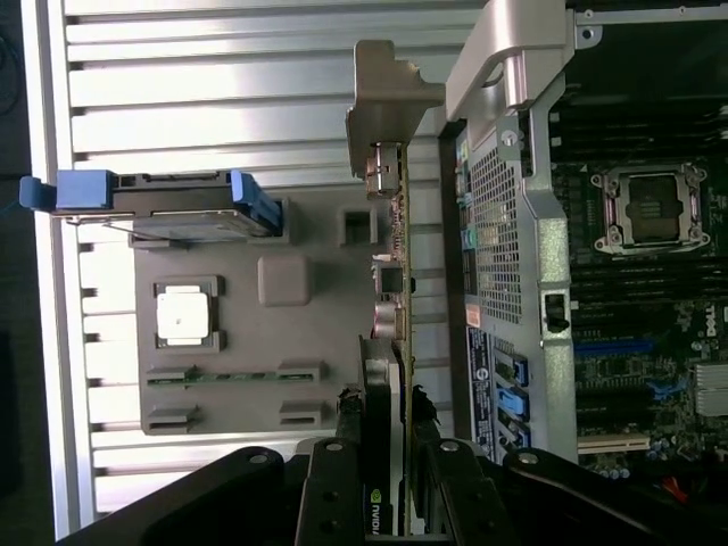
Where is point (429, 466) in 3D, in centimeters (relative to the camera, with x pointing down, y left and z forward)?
(4.3, -1.5, 10.2)

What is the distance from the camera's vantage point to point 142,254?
38.4 cm

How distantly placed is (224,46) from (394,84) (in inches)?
13.30

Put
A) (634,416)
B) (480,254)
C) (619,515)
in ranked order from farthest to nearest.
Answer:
(634,416)
(480,254)
(619,515)

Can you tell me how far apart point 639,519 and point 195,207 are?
0.745 ft

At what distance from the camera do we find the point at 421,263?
1.310 feet

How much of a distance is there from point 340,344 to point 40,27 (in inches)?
15.15

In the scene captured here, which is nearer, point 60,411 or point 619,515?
point 619,515

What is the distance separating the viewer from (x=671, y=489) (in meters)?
0.363

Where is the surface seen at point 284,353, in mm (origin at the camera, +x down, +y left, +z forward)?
(65, 68, 390)

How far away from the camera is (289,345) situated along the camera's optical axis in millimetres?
390

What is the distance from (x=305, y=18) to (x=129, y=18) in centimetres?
15.6

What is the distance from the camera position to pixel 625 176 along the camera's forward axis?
0.379m

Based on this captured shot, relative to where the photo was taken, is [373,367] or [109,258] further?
[109,258]

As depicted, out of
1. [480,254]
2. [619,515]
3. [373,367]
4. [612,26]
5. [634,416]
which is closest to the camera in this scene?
[619,515]

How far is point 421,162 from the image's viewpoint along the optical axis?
1.306ft

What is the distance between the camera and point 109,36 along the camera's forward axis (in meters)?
0.393

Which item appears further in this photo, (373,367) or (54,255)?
(54,255)

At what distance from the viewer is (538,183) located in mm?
245

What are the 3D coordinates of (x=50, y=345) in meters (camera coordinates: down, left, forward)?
(0.059, 0.274, 0.389)

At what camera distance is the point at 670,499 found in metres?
0.359

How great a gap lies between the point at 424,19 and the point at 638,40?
197 millimetres

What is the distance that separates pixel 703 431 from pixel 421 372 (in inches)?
9.85
